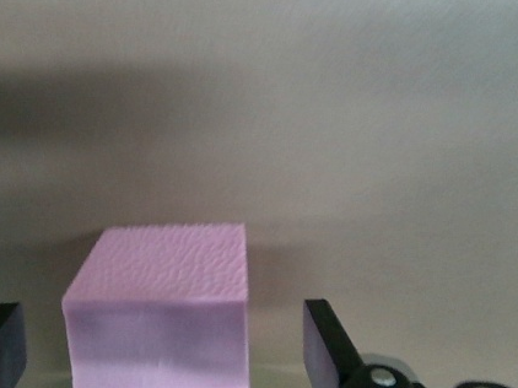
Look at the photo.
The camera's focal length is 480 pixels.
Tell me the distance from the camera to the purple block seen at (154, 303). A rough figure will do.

0.14 m.

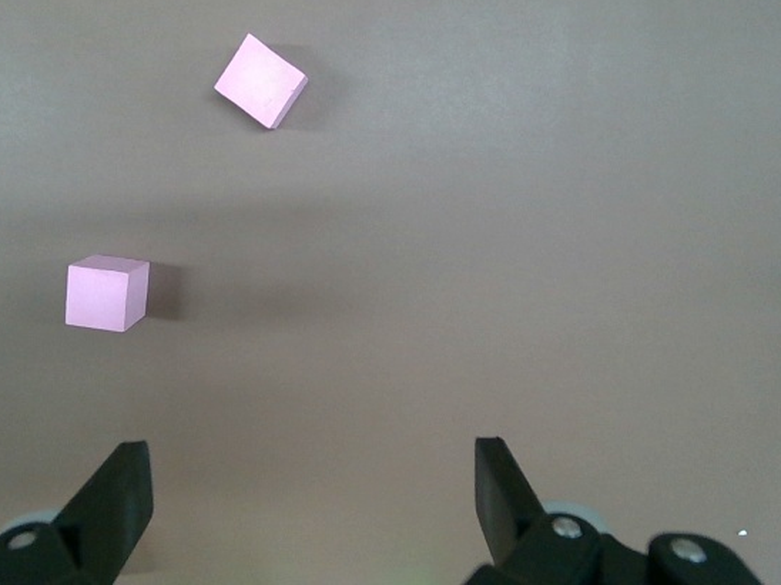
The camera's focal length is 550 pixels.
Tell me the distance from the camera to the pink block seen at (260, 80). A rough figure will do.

0.52 m.

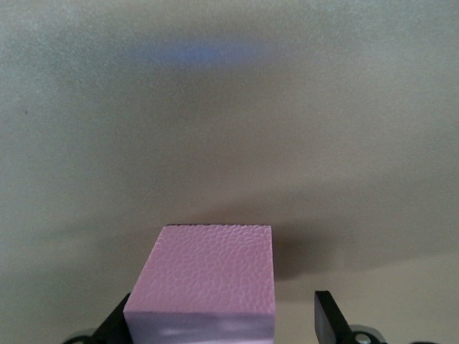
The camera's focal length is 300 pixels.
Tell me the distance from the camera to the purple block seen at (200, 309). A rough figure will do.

0.12 m.

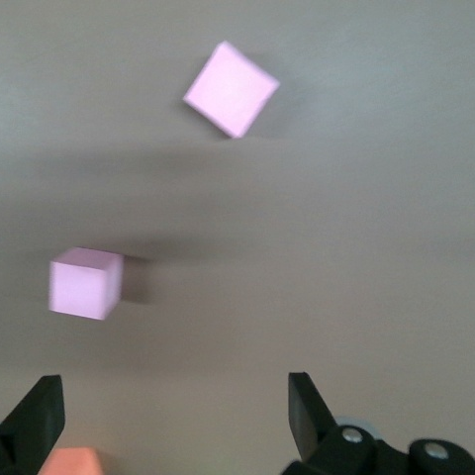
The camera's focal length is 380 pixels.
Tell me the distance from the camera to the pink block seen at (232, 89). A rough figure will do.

0.36 m.

